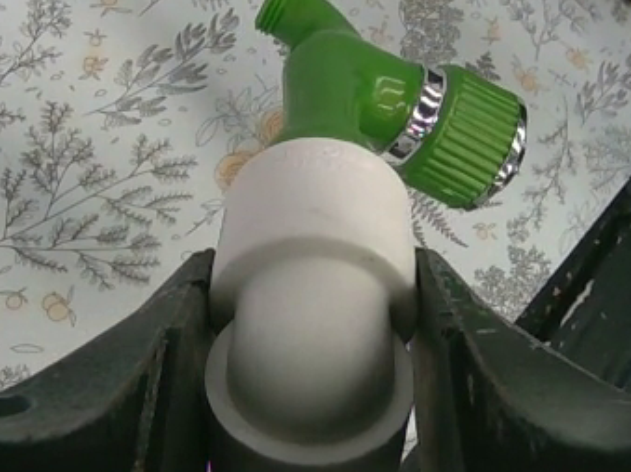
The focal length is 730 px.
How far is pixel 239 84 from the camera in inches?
16.50

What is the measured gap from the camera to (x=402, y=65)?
195 mm

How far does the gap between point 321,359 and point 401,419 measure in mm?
17

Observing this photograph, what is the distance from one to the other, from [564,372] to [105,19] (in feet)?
1.20

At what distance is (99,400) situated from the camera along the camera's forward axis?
0.08 metres

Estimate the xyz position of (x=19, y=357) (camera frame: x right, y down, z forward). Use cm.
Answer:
(-13.7, 5.6, 34.4)

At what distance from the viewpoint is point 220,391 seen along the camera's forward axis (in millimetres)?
115

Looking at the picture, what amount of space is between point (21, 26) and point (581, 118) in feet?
1.25

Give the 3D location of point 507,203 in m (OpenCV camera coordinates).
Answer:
(0.127, -0.022, 0.481)

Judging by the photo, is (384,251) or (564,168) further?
(564,168)

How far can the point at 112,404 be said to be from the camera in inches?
3.02

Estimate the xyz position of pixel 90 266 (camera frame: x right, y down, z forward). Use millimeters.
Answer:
(-112, 15, 365)

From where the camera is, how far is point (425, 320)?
11.4cm

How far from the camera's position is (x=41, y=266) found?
0.36 metres

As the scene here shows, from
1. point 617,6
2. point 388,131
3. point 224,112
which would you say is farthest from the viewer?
point 617,6

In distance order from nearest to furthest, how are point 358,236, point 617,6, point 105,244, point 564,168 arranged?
point 358,236 → point 105,244 → point 564,168 → point 617,6

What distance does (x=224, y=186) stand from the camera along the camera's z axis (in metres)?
0.40

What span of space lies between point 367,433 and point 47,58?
12.86 inches

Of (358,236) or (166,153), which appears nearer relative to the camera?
(358,236)

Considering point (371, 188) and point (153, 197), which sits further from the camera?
point (153, 197)

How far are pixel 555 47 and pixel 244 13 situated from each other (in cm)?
24.5

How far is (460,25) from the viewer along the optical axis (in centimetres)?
49.8

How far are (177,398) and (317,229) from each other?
0.04m
